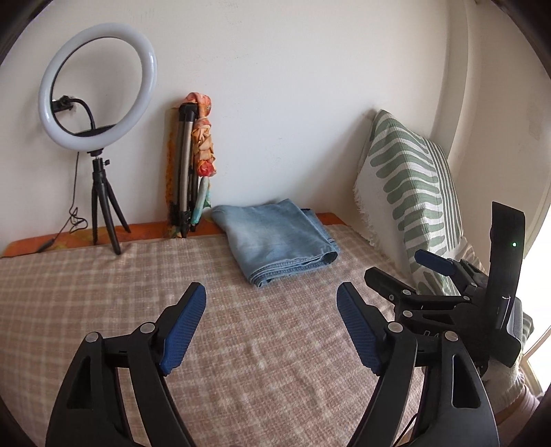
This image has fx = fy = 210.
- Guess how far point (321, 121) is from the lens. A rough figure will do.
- 53 cm
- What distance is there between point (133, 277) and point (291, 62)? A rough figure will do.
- 59 cm
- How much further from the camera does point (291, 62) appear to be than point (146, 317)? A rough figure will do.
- 12 cm
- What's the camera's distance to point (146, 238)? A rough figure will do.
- 44 cm
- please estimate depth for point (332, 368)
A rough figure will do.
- 27 cm
